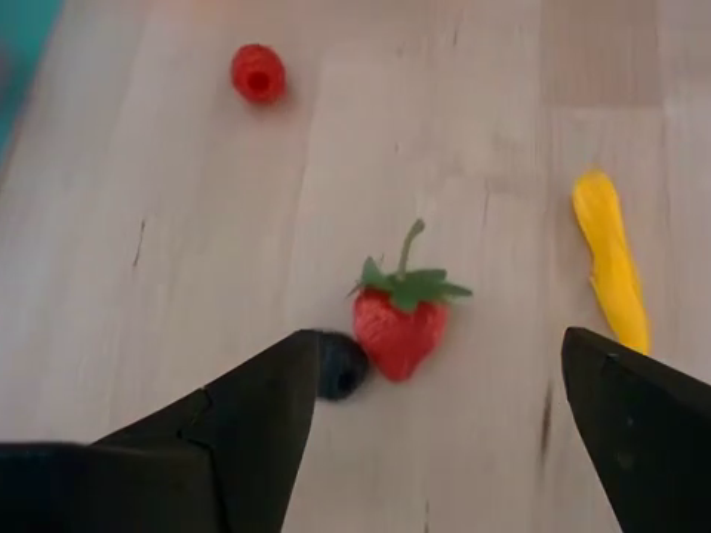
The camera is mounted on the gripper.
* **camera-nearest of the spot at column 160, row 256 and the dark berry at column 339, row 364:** dark berry at column 339, row 364
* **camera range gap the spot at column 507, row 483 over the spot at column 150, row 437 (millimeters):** 95
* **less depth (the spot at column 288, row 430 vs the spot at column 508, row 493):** spot at column 288, row 430
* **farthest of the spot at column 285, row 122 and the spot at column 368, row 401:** spot at column 285, row 122
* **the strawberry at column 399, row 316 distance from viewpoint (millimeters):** 151
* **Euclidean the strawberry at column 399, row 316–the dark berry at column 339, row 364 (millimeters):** 27
